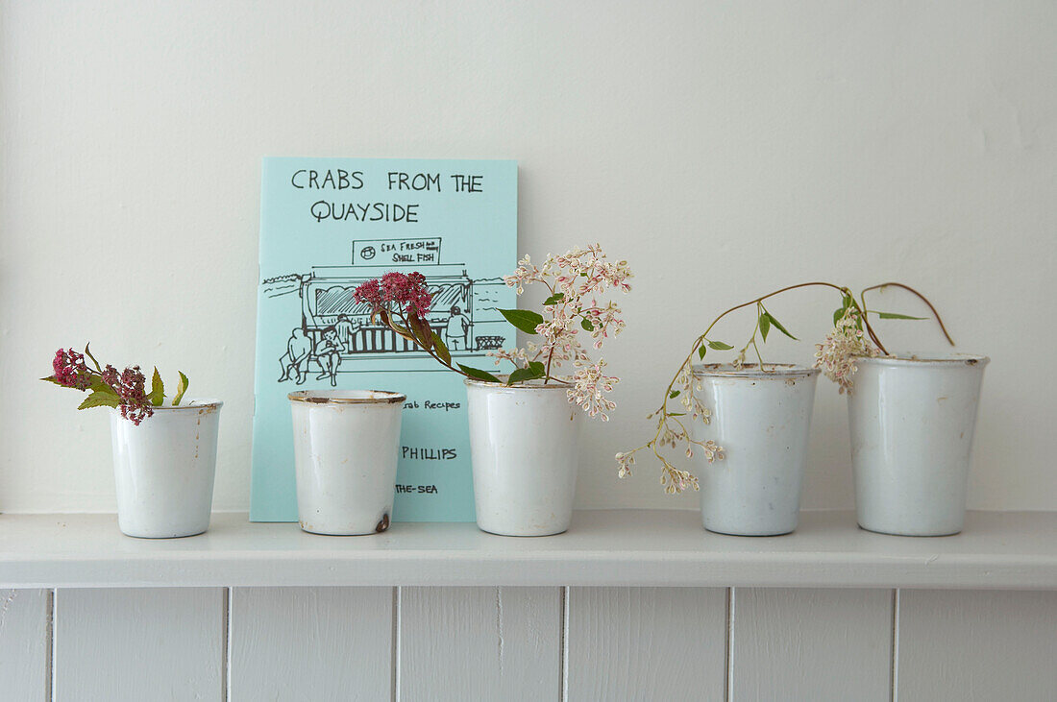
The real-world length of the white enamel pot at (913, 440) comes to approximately 9.8 cm.
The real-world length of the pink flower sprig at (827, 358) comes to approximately 18.7 cm.
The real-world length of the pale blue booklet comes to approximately 21.7 cm.
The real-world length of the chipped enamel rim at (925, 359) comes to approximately 7.3 cm.
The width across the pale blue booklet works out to 14.9 cm.
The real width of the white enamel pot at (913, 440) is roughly 6.5 cm.
